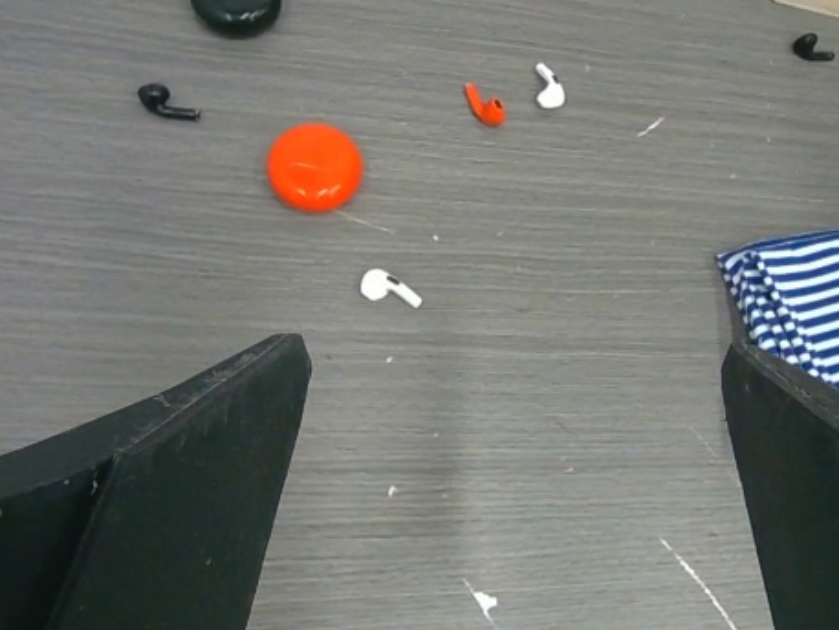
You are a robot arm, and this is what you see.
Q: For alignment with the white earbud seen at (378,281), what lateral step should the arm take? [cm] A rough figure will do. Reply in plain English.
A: The left/right gap between the gripper fingers and the white earbud seen at (378,281) measures 7 cm to the left.
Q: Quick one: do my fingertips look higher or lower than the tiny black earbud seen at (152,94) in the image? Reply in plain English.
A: In the image, the fingertips appear lower than the tiny black earbud seen at (152,94).
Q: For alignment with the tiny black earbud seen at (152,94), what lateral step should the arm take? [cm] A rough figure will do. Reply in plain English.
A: The left/right gap between the gripper fingers and the tiny black earbud seen at (152,94) measures 19 cm to the left.
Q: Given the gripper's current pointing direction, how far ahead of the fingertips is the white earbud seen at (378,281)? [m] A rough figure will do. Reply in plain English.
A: Along the gripper's pointing direction, the white earbud seen at (378,281) lies ahead of the fingertips by 0.15 m.
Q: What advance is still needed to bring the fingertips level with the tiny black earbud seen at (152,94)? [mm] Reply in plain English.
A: Counting only the direction the gripper points, the tiny black earbud seen at (152,94) is ahead of the jaw tips by 229 mm.
